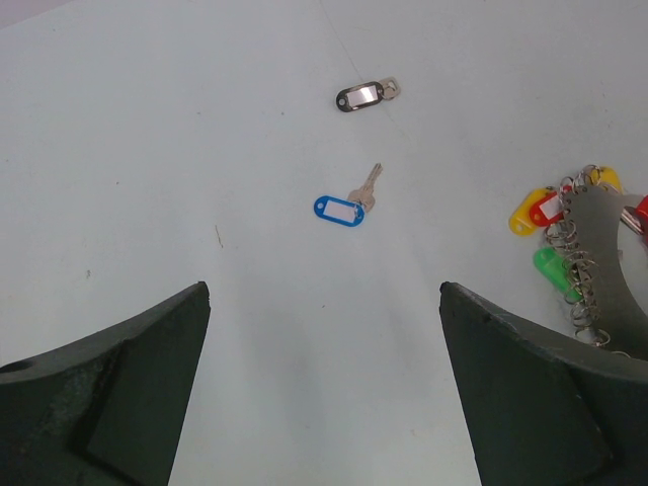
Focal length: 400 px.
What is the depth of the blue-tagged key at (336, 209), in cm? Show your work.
True size ~ 4.8 cm
Endpoints: (314, 204), (363, 217)
Size in the image = sqrt((363 - 314)**2 + (217 - 204)**2) = 51 px
Depth = focal length * true size / size in the image = 400 * 4.8 / 51 = 37.6 cm
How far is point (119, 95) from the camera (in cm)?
44.9
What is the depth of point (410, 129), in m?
0.39
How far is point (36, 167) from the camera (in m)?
0.44
